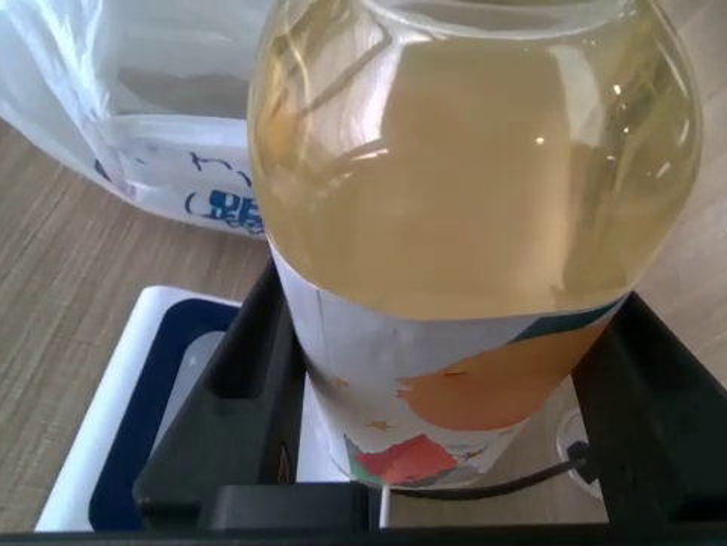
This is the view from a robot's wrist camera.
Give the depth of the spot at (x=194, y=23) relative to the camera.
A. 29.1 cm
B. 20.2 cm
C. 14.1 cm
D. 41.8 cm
A.
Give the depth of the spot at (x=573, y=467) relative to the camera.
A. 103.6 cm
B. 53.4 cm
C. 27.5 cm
C.
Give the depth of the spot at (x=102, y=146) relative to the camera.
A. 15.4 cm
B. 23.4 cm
B.
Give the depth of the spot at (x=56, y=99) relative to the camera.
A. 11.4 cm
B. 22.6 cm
B.
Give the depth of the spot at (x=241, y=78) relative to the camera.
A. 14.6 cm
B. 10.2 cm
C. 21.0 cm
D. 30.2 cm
D.
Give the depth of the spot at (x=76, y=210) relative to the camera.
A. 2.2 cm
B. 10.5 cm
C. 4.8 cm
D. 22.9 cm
D.
